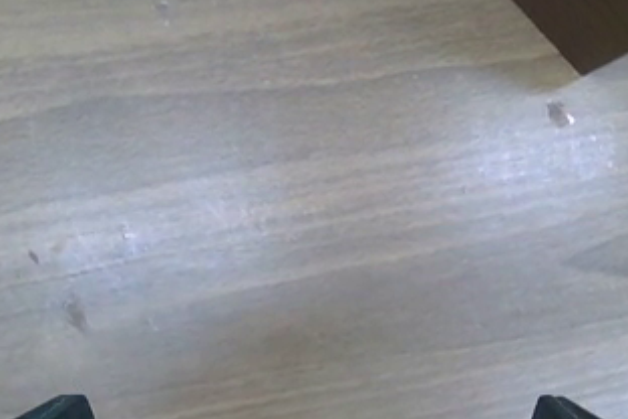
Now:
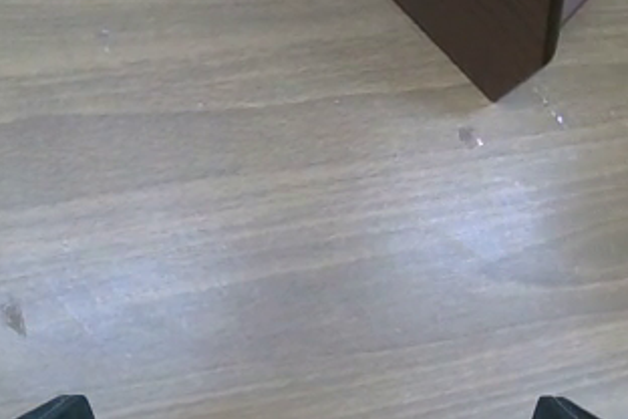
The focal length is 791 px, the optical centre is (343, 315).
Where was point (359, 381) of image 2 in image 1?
[435, 381]
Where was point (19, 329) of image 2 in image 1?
[81, 327]
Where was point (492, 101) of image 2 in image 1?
[584, 74]
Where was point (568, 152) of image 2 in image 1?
out of view
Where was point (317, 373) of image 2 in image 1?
[391, 372]
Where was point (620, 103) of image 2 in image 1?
out of view
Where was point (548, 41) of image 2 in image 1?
out of view
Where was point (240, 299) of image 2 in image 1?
[311, 293]
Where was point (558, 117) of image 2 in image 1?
out of view
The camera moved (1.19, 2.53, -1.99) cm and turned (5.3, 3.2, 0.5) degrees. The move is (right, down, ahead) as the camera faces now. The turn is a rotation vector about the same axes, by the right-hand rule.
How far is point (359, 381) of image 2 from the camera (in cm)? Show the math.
Match in image 1: (435, 381)
Lens distortion: small
Corrected for the turn = (435, 381) rotated by (-5.3, -3.2, -0.5) degrees = (392, 454)
Disparity in y = 454 − 381 = 73 px
Pixels from centre = 454 − 315 = 139 px
Depth = (focal length × move down − pixels from centre × move ahead) ÷ disparity = (791 × 2.53 − 139 × (-1.99)) ÷ 73 = (2001.23 − (-276.61)) ÷ 73 = 2277.84 ÷ 73 = 31.2 cm
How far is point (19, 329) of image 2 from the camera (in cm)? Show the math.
Match in image 1: (81, 327)
Lens distortion: small
Corrected for the turn = (81, 327) rotated by (-5.3, -3.2, -0.5) degrees = (30, 404)
Disparity in y = 404 − 329 = 75 px
Pixels from centre = 404 − 315 = 89 px
Depth = (focal length × move down − pixels from centre × move ahead) ÷ disparity = (791 × 2.53 − 89 × (-1.99)) ÷ 75 = (2001.23 − (-177.11)) ÷ 75 = 2178.34 ÷ 75 = 29.0 cm
